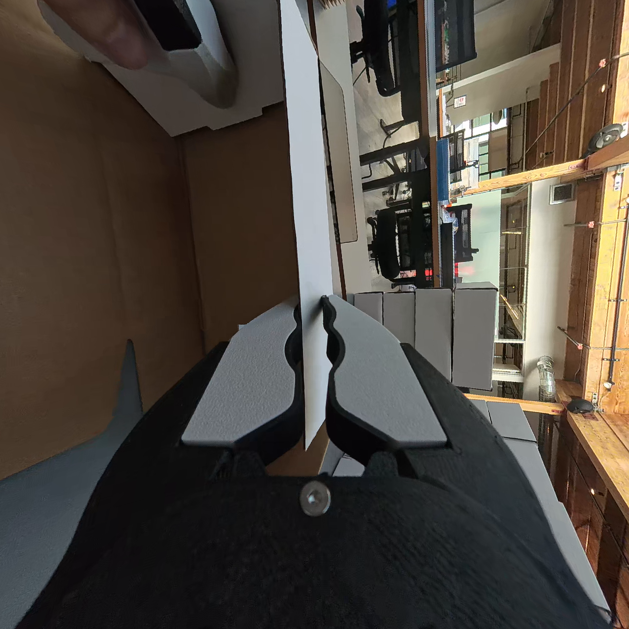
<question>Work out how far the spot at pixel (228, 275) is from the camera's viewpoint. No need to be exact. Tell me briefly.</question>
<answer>Somewhere near 18 centimeters.</answer>
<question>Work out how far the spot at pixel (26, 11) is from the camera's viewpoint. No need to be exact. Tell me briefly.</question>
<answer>Somewhere near 12 centimeters.</answer>
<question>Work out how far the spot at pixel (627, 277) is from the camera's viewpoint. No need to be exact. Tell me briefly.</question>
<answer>Somewhere near 468 centimeters.</answer>
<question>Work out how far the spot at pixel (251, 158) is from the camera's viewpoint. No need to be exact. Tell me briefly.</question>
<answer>Somewhere near 16 centimeters.</answer>
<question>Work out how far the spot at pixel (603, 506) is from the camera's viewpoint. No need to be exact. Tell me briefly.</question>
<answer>Somewhere near 455 centimeters.</answer>
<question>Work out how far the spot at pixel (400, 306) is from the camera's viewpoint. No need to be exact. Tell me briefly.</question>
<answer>Somewhere near 45 centimeters.</answer>
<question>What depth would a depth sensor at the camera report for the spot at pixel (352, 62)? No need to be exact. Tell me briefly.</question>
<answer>Roughly 196 centimeters from the viewpoint.</answer>
